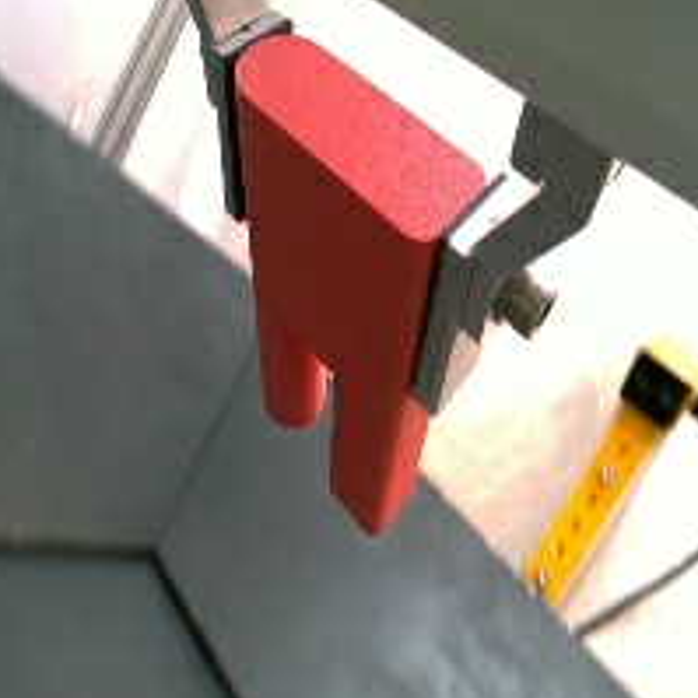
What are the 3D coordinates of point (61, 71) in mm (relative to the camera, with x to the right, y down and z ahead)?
(-424, -308, 790)

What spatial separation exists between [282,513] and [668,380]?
294 millimetres

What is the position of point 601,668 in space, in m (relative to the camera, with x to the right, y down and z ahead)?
(0.170, 0.162, 0.375)

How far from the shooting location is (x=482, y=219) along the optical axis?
11.0cm

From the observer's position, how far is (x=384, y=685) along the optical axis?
13.65 inches

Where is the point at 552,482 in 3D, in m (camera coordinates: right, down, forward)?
(0.181, 0.090, 0.500)

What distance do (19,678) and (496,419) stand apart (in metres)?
0.408

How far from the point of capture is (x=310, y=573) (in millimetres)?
387

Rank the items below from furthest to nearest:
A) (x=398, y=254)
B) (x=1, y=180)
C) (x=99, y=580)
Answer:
(x=99, y=580)
(x=1, y=180)
(x=398, y=254)

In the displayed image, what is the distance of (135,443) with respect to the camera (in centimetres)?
37.8

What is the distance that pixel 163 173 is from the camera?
2.638 feet

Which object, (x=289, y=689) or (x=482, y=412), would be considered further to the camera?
(x=482, y=412)

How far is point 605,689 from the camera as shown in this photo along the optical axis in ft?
1.199

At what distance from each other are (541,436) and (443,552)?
0.149m

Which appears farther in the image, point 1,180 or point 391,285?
point 1,180

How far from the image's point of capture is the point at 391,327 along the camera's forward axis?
130 mm

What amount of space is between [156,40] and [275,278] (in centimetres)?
81.9

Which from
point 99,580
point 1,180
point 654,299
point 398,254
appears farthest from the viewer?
point 654,299

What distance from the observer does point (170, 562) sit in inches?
14.91

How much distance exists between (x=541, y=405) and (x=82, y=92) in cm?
75.2

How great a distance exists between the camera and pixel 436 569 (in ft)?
1.322

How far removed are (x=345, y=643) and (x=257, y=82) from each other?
0.302m

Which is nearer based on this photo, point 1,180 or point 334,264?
point 334,264
